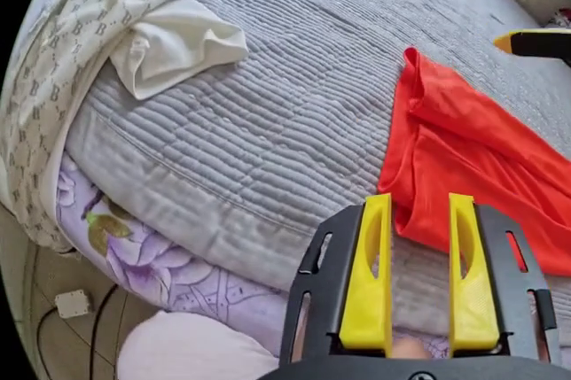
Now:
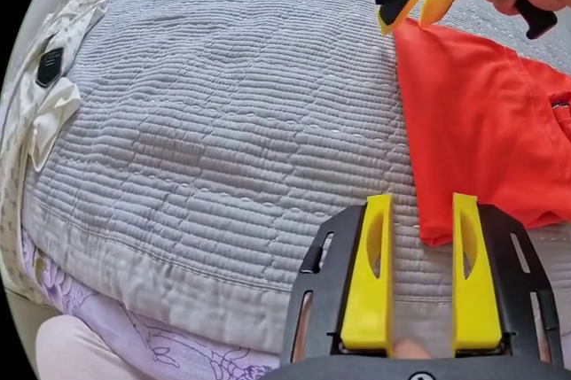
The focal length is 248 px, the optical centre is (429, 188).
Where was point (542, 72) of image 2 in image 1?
out of view
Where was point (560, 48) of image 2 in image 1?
out of view
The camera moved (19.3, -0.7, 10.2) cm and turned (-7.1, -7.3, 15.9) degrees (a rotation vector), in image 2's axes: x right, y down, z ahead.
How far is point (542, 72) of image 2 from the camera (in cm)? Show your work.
In image 1: out of view, so can't triangulate
Estimated depth ≈ 34.6 cm
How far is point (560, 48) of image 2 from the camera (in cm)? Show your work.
In image 1: out of view, so can't triangulate
Estimated depth ≈ 52.9 cm
